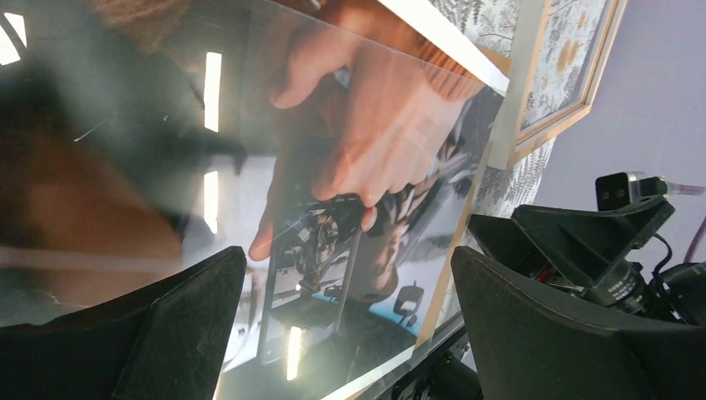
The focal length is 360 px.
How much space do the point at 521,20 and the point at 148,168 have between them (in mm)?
337

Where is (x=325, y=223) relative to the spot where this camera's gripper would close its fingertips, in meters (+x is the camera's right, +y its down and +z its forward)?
(-0.014, -0.007, 0.057)

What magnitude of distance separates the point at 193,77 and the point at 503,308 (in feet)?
0.41

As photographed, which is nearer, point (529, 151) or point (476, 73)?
point (476, 73)

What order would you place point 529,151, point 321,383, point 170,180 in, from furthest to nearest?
point 529,151 → point 321,383 → point 170,180

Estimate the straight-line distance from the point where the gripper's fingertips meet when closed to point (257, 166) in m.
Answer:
0.06

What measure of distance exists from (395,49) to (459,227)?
217mm

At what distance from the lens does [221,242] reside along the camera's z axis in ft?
0.52

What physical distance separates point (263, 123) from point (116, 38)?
0.06 m

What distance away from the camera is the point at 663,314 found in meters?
0.32

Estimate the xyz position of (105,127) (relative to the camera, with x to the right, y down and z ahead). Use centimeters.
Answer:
(-7.8, -2.4, 11.1)

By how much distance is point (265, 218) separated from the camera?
172 millimetres

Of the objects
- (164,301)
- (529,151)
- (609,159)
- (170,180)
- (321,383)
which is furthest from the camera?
(609,159)

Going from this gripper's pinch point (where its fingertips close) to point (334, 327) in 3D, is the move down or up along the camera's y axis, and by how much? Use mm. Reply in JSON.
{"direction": "down", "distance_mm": 67}

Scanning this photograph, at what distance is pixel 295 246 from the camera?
0.20 metres

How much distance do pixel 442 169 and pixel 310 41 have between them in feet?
0.55

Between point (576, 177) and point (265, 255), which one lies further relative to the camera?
point (576, 177)

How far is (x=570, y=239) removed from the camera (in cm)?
28.8

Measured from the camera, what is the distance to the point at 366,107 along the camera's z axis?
19.7 cm

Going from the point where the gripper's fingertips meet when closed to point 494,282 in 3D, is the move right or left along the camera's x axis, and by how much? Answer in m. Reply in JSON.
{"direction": "right", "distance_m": 0.043}

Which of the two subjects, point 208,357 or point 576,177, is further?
point 576,177

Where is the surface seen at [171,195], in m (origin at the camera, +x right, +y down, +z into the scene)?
(-0.069, -0.003, 0.134)

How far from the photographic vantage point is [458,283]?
0.14 meters

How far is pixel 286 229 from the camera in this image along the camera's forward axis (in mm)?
185

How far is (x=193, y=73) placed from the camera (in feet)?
0.41

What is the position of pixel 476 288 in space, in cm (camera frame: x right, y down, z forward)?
(4.1, 2.8, 11.9)

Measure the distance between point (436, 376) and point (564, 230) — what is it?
0.27m
